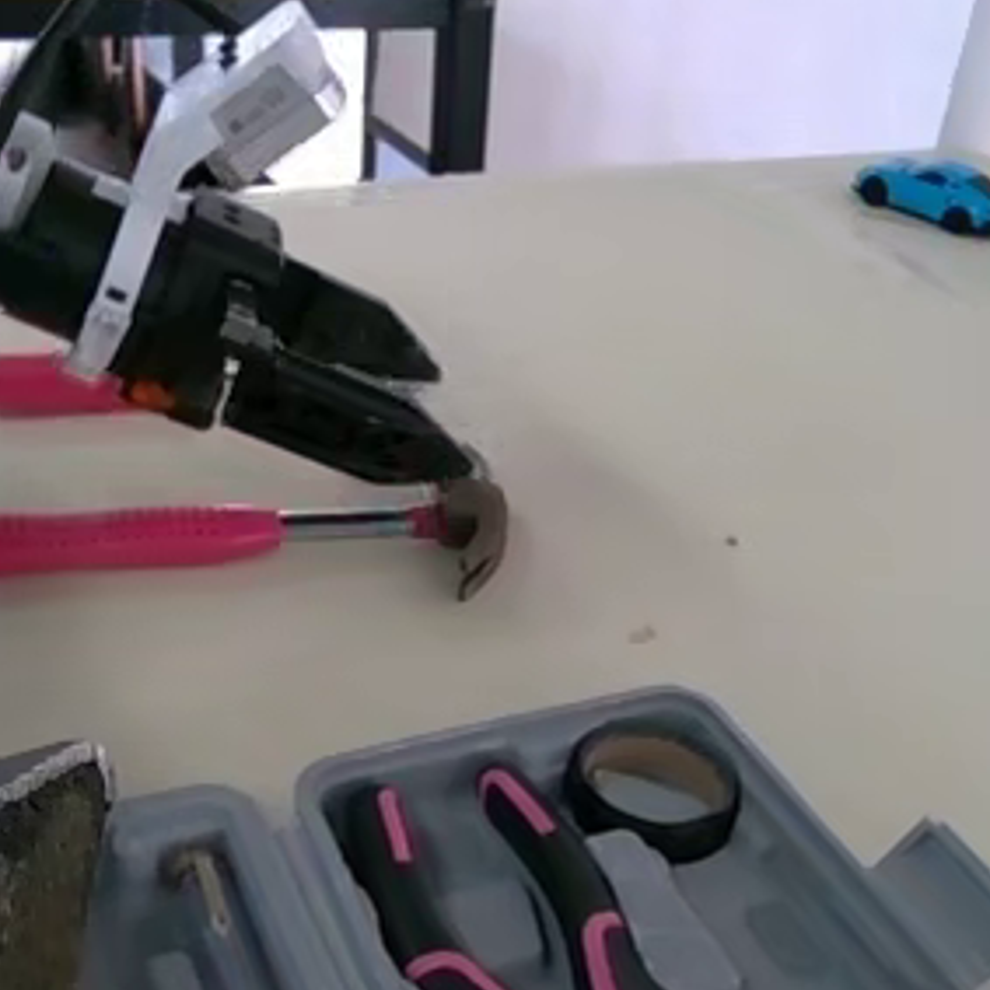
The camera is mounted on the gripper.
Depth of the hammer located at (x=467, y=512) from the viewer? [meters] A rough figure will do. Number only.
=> 0.44
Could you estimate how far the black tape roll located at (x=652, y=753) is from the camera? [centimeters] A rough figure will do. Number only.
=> 35
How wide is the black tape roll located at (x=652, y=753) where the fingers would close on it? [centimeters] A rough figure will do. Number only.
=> 4
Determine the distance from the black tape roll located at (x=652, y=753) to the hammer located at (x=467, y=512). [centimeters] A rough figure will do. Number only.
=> 13
